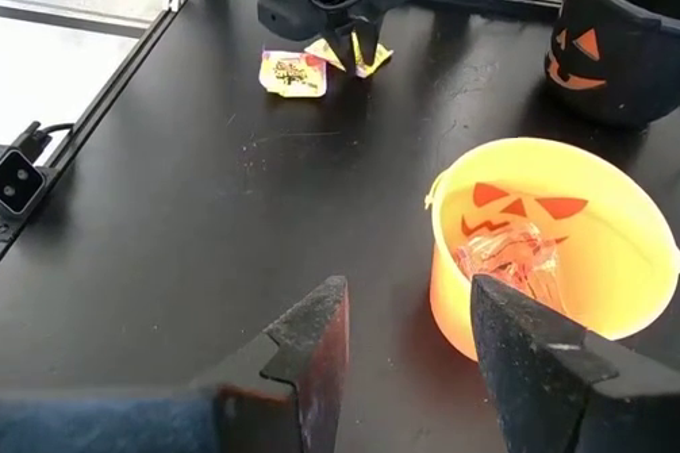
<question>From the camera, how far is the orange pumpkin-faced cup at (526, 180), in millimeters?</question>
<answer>326 mm.</answer>
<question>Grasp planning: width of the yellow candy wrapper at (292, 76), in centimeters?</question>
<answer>7.2 cm.</answer>
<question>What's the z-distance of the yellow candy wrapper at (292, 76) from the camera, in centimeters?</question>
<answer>48.5 cm.</answer>
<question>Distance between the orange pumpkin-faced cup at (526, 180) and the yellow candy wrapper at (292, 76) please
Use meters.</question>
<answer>0.288 m.</answer>
